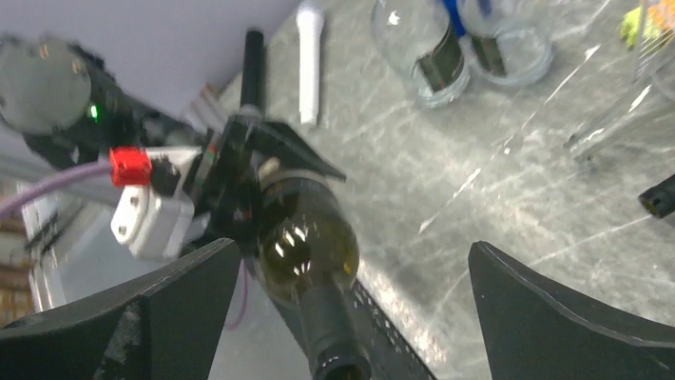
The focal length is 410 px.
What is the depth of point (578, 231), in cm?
45.6
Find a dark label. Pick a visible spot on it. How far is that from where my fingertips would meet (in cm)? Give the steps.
Where the fingertips would meet: pixel (350, 247), depth: about 14.9 cm
Dark label: pixel (441, 64), depth: about 50.7 cm
Forward = object depth - fingertip depth = 50.7 - 14.9 = 35.8 cm
Right of the fingertips: about 9.8 cm
Down from the fingertips: about -18.0 cm
Distance = sqrt(forward^2 + right^2 + down^2) = sqrt(35.8^2 + 9.8^2 + (-18.0)^2) = 41.3 cm
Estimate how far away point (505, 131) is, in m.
0.530
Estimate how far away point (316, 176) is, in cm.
34.2
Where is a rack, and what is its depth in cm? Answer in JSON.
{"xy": [671, 9], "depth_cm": 45.4}
